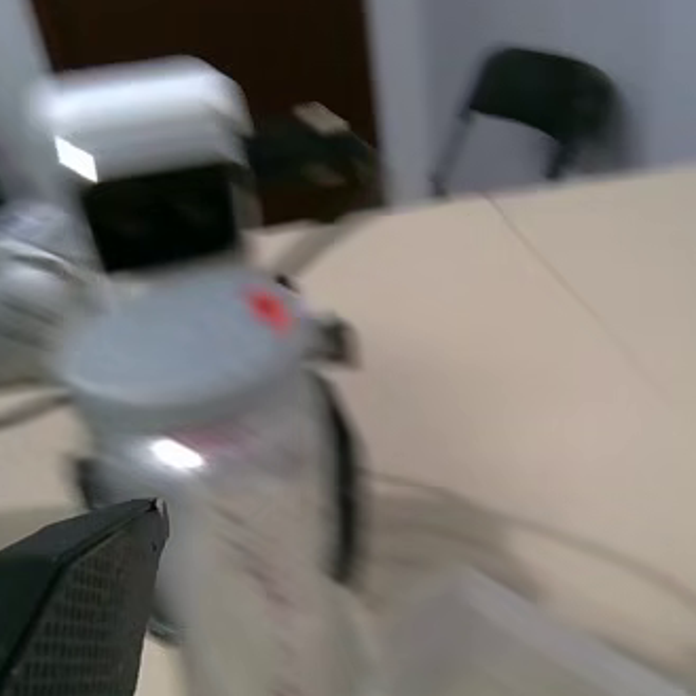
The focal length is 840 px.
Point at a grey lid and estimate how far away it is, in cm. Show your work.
Location: (187, 352)
Endpoints: (71, 392), (305, 314)
Size in the image = √((305 − 71)² + (392 − 314)²) = 247 px
True size ≈ 4.7 cm
Distance = focal length × true size / size in the image = 840 × 4.7 / 247 = 16.0 cm
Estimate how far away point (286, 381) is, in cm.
15.6
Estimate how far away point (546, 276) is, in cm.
59.7
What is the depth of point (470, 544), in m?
0.38
